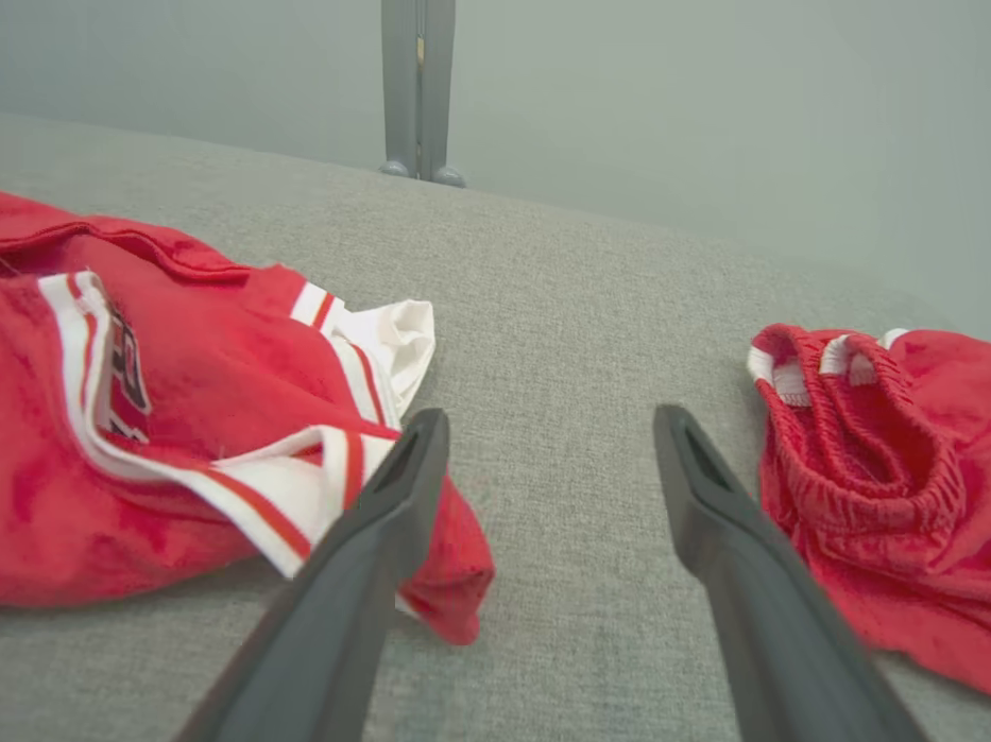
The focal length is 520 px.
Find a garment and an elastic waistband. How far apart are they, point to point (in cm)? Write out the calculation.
Garment: pixel (63, 425), depth ≈ 13.6 cm
Elastic waistband: pixel (934, 511), depth ≈ 15.3 cm
Offset across the image ≈ 24.7 cm
Depth offset = 15.3 − 13.6 = 1.7 cm
Distance = √(offset across the image² + depth offset²) = √(24.7² + 1.7²) = 24.8 cm
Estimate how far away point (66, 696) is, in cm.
12.6
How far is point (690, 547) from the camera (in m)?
0.085
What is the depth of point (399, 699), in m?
0.140
